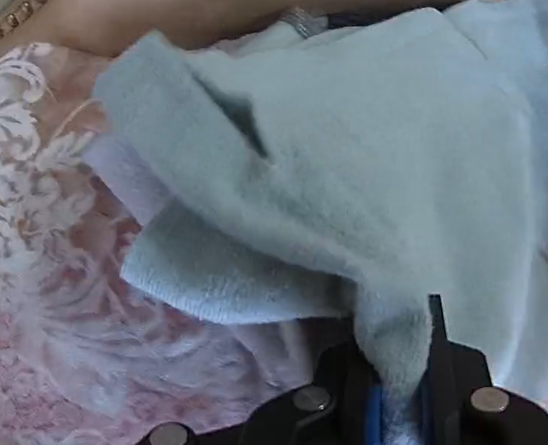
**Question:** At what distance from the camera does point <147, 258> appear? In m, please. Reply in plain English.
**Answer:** The distance between the lens and point <147, 258> is 0.113 meters.

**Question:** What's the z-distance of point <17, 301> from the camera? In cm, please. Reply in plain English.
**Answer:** From where the picture was taken, point <17, 301> is about 15.7 centimeters away.

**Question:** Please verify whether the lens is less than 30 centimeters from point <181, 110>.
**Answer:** Yep

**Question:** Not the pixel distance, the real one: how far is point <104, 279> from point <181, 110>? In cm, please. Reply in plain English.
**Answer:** A straight line from point <104, 279> to point <181, 110> would be 8.0 centimeters long.

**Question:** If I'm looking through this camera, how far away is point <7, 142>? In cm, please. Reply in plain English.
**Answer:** Point <7, 142> is at a depth of 17.4 centimeters.

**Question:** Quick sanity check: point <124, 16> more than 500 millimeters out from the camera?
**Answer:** Nope

